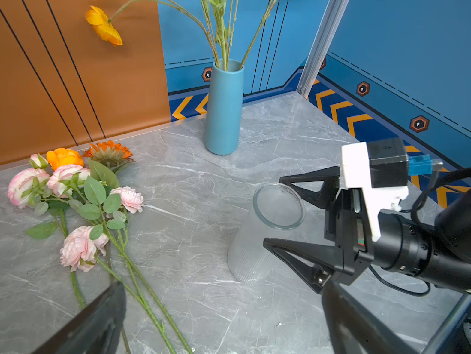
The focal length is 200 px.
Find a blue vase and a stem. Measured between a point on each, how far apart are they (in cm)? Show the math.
Blue vase: at (227, 81), depth ≈ 43.0 cm
Stem: at (145, 305), depth ≈ 34.4 cm
Difference across the image ≈ 41.7 cm
Depth difference = 43.0 − 34.4 = 8.6 cm
Distance = √(difference across the image² + depth difference²) = √(41.7² + 8.6²) = 42.6 cm
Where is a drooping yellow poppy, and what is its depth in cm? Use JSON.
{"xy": [97, 18], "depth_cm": 36.2}
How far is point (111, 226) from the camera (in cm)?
39.5
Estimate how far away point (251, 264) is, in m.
0.325
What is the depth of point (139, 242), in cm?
41.0
